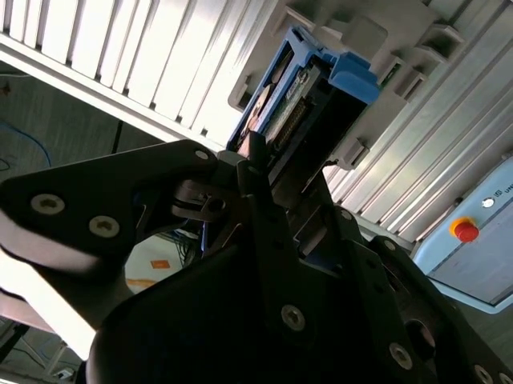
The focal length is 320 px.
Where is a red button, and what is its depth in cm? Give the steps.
Position in the image: (465, 230)
Endpoints: (457, 218), (470, 242)
Size in pixels = sqrt((470 - 457)^2 + (242 - 218)^2) = 27 px
Physical size ≈ 3.8 cm
Depth = focal length * physical size / size in pixels = 320 * 3.8 / 27 = 45.0 cm
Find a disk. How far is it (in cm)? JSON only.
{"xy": [300, 99], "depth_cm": 13.4}
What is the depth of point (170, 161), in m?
0.101
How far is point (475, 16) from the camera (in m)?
0.363
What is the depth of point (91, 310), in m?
0.063
